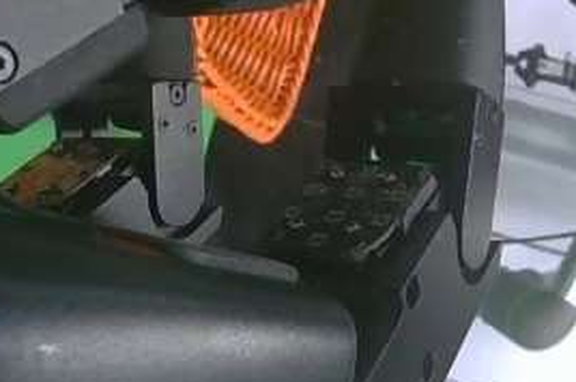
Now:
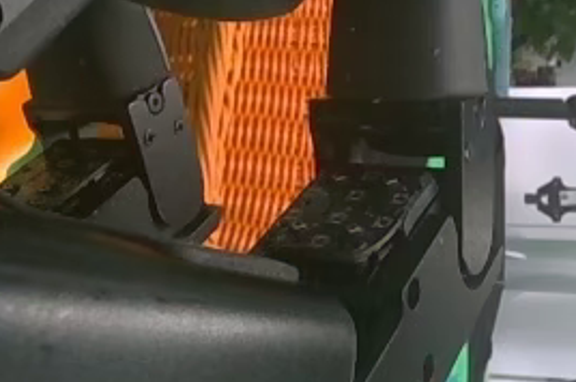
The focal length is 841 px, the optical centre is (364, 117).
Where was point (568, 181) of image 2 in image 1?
[550, 51]
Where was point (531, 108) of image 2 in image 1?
out of view
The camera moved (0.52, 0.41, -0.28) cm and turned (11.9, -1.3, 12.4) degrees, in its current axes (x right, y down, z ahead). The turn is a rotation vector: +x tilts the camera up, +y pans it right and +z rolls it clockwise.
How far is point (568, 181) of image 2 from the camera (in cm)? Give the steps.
In image 1: (550, 51)
Lens distortion: small
Corrected for the turn = (550, 51) rotated by (-11.9, 1.3, -12.4) degrees = (570, 184)
Shift in y = 184 - 181 = 3 px, too small to triangulate
Estimated depth ≈ 227.0 cm
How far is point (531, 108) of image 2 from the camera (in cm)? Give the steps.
In image 1: out of view, so can't triangulate
Estimated depth ≈ 97.7 cm
